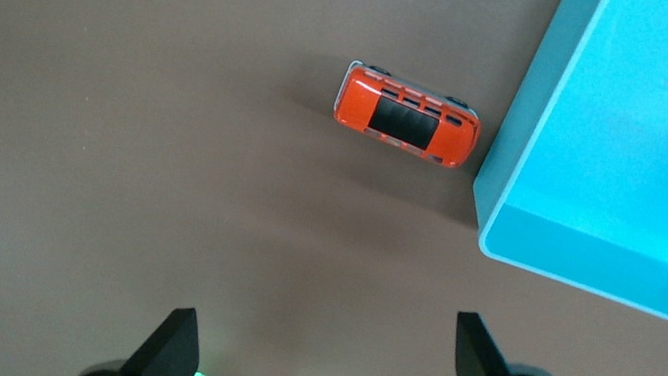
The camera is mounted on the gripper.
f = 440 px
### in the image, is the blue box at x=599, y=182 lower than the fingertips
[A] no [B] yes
[A]

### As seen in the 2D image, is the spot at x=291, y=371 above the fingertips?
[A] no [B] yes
[A]

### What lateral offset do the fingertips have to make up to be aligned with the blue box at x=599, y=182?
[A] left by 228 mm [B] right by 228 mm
[B]

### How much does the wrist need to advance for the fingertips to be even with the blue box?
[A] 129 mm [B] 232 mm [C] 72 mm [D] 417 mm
[B]

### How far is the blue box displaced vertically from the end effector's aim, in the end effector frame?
up by 14 mm

